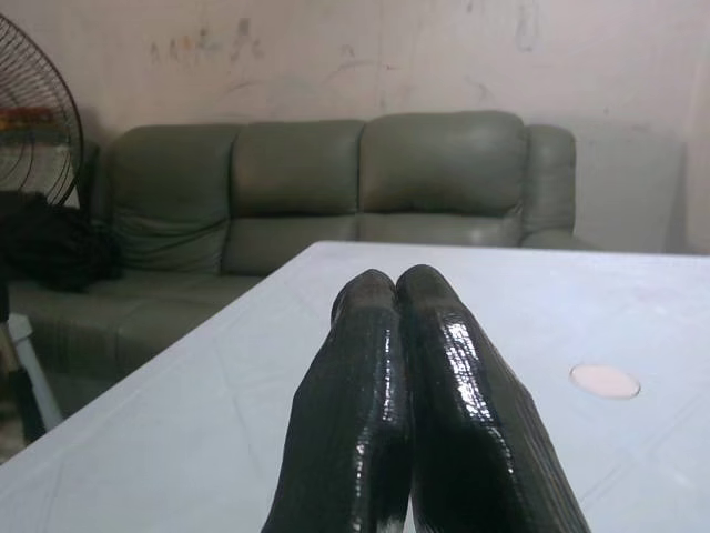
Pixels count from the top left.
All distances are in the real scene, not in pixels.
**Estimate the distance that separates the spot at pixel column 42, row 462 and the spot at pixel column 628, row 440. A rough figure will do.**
~14 inches

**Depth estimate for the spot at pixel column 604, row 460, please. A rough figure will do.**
~10 inches

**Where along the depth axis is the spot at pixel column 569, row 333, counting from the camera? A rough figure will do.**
~16 inches

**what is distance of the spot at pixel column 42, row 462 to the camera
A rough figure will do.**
~11 inches

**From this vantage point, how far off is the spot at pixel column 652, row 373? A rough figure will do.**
~14 inches

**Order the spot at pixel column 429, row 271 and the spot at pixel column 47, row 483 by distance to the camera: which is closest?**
The spot at pixel column 429, row 271

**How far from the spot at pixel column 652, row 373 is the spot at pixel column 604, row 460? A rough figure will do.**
~5 inches

